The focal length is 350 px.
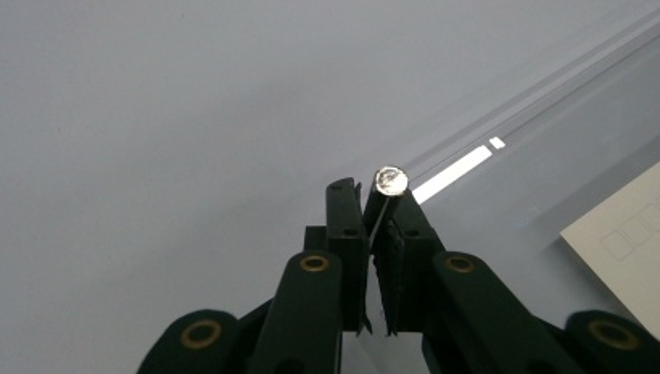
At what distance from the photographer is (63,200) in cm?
14.8

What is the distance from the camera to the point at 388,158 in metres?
0.156

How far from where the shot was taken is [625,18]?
0.643 feet

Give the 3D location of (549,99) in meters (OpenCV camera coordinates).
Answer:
(0.107, -0.043, 0.170)

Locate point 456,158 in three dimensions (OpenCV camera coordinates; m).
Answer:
(0.056, -0.013, 0.155)

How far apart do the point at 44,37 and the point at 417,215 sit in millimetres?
231

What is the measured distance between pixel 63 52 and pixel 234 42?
94 millimetres

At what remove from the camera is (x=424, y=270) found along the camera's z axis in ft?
0.256

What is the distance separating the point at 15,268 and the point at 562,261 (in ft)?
0.697

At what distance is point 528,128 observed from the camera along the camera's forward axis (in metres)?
0.162

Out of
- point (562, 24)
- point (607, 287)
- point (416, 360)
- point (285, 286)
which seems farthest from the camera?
point (562, 24)

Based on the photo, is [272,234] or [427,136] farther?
[427,136]

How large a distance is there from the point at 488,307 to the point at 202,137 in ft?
0.464

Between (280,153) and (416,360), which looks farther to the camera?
(280,153)

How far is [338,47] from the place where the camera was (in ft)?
0.619

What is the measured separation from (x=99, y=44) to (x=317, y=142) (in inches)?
5.51

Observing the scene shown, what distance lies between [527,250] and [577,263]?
1.9 cm

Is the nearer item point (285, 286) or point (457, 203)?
point (285, 286)

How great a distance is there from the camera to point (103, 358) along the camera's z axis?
12.0cm

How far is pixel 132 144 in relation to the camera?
161mm

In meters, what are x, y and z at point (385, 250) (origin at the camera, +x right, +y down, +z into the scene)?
(0.014, 0.016, 0.089)

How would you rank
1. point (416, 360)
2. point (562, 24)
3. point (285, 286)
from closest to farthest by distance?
point (285, 286) < point (416, 360) < point (562, 24)

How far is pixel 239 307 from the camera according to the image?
0.128 metres
